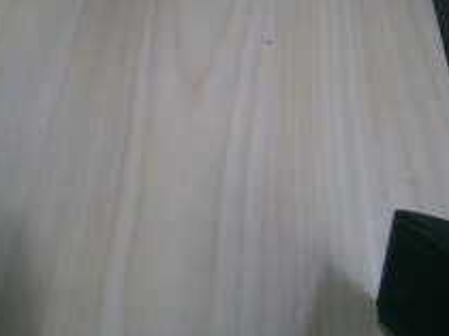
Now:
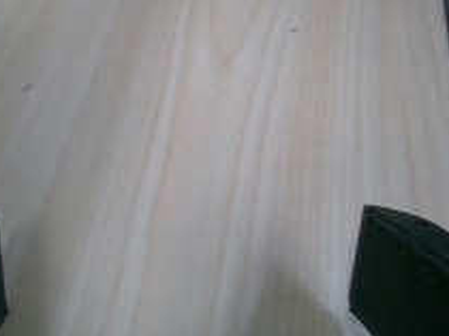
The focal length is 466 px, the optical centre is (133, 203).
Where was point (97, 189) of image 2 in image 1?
[64, 254]
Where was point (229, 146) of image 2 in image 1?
[208, 186]
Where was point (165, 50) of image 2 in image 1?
[128, 82]
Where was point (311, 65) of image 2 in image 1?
[290, 80]
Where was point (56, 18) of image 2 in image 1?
[6, 59]
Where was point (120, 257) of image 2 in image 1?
[96, 334]
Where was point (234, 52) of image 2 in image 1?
[204, 75]
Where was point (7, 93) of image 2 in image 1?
out of view
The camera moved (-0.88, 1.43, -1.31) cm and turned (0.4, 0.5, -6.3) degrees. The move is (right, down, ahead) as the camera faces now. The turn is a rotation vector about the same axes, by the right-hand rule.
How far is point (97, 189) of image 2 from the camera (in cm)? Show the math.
Same point in image 1: (64, 254)
Lens distortion: small
With the camera's turn undone = (64, 254) rotated by (-0.4, -0.5, 6.3) degrees = (54, 249)
Disparity in y = 249 − 189 = 60 px
Pixels from centre = 249 − 203 = 46 px
Depth = (focal length × move down − pixels from centre × move ahead) ÷ disparity = (466 × 1.43 − 46 × (-1.31)) ÷ 60 = (666.38 − (-60.26)) ÷ 60 = 726.64 ÷ 60 = 12.1 cm
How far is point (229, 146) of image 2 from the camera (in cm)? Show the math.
Same point in image 1: (208, 186)
Lens distortion: small
With the camera's turn undone = (208, 186) rotated by (-0.4, -0.5, 6.3) degrees = (205, 197)
Disparity in y = 197 − 146 = 51 px
Pixels from centre = 197 − 203 = -6 px
Depth = (focal length × move down − pixels from centre × move ahead) ÷ disparity = (466 × 1.43 − (-6) × (-1.31)) ÷ 51 = (666.38 − 7.86) ÷ 51 = 658.52 ÷ 51 = 12.9 cm
